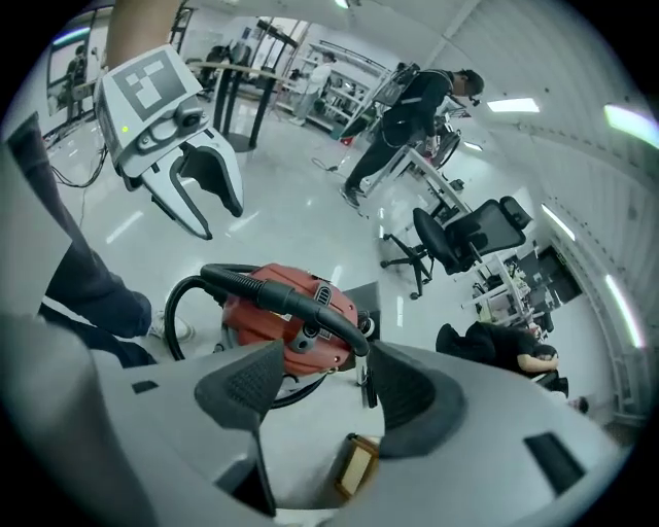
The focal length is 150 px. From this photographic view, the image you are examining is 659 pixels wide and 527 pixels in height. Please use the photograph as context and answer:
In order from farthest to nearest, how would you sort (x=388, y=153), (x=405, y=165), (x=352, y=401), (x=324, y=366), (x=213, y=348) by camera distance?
(x=388, y=153)
(x=405, y=165)
(x=352, y=401)
(x=213, y=348)
(x=324, y=366)

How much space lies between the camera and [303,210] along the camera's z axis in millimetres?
1130

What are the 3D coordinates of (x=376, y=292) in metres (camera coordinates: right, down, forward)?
(0.143, 0.072, 0.449)

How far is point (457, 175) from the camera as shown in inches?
141.71

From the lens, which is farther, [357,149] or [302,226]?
[357,149]

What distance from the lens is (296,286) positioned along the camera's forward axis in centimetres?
31.9

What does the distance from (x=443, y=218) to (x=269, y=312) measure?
15.258ft

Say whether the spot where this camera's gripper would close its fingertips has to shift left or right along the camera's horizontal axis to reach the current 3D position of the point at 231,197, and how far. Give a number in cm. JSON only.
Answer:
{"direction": "left", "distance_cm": 10.8}

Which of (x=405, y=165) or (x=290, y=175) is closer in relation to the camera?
(x=405, y=165)

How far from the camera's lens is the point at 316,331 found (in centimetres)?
24.8

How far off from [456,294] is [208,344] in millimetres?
2614

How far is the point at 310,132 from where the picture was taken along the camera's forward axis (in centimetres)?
243.0

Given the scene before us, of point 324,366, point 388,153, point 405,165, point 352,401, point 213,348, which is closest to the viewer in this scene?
point 324,366

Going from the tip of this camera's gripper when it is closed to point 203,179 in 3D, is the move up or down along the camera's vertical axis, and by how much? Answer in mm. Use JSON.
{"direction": "up", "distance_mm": 176}

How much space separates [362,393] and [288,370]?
2.094ft

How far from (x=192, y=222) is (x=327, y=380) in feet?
2.504

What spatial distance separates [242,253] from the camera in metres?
0.747

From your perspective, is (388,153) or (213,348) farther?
(388,153)

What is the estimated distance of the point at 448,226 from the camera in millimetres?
1204

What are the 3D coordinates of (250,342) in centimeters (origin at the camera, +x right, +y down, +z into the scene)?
(-14.2, 13.5, 25.3)

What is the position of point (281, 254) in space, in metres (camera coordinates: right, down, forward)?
(-0.263, -0.079, 0.854)

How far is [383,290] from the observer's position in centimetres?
109.7

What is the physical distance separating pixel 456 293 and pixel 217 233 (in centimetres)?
269.6

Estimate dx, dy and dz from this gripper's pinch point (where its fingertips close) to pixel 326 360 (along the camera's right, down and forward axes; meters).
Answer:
(0.005, 0.120, 0.162)

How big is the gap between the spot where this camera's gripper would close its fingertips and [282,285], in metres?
0.134

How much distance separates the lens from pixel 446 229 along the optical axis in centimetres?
123.0

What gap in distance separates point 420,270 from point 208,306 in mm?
1488
